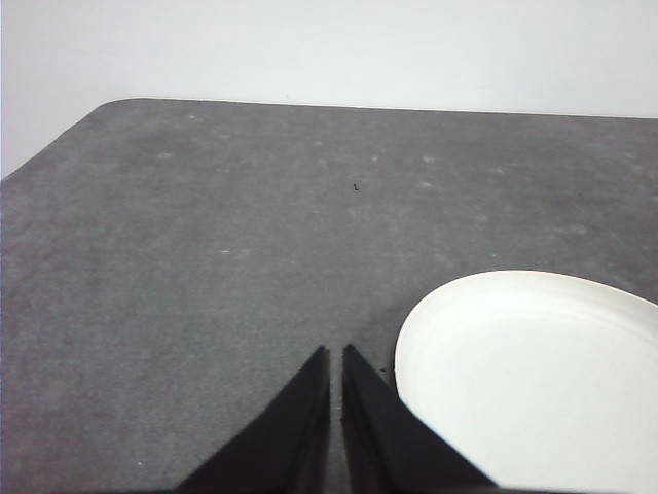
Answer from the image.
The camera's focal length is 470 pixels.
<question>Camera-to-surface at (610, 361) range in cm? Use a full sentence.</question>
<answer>The distance between the lens and the surface at (610, 361) is 29.6 cm.</answer>
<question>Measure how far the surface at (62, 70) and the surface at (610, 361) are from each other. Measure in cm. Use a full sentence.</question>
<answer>The distance of the surface at (62, 70) from the surface at (610, 361) is about 74.5 cm.</answer>
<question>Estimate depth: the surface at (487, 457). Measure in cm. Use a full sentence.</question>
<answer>Looking through the camera, the surface at (487, 457) is about 23.4 cm away.</answer>
